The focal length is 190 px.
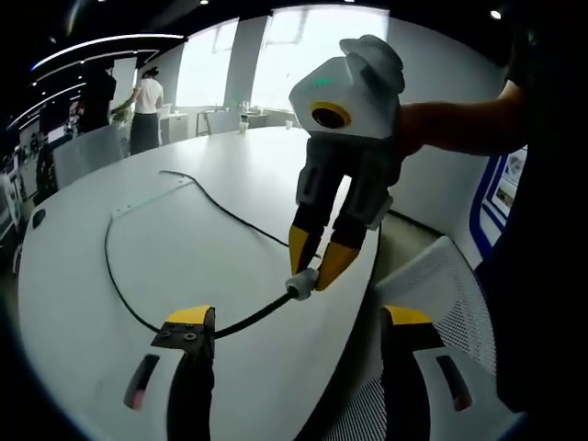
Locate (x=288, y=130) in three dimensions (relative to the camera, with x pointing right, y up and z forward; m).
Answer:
(-0.084, 0.891, 1.737)

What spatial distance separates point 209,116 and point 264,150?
0.73 m

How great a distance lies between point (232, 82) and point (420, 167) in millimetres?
3229

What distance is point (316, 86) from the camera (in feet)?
0.33

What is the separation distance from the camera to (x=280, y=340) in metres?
0.23

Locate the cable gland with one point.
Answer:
(301,283)

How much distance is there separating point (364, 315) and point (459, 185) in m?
2.38

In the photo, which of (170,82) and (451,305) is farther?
(170,82)

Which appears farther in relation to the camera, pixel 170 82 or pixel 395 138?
pixel 170 82

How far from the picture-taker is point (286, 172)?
2.451ft

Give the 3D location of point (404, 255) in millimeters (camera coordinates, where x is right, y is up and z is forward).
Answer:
(1087, -333, 1723)

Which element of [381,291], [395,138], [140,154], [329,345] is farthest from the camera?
[140,154]

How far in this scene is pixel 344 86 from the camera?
90 mm

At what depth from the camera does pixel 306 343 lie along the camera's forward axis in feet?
0.77

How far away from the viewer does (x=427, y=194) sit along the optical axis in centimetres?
198.8

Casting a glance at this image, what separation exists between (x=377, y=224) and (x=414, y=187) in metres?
2.40

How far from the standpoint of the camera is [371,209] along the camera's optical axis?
5.57 inches

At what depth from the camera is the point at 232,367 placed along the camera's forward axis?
0.18 m
